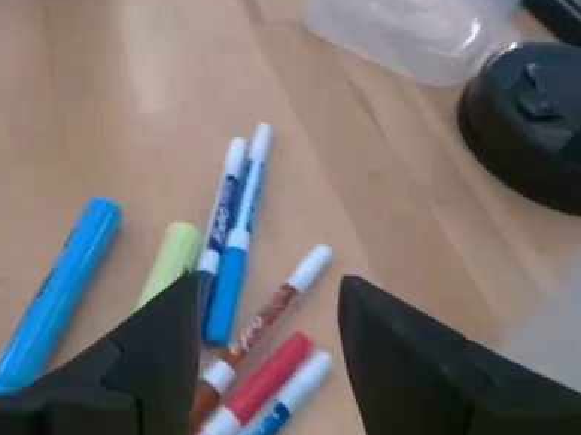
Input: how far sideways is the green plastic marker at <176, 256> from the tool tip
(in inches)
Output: 1.3 inches to the left
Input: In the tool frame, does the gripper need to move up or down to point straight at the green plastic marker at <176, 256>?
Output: down
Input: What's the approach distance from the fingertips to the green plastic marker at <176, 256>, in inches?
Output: 4.4 inches
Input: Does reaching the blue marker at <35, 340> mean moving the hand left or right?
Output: left
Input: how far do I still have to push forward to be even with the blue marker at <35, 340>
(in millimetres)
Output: 73 millimetres
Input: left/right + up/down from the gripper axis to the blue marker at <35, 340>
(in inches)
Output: 3.5 inches to the left, then 2.3 inches down
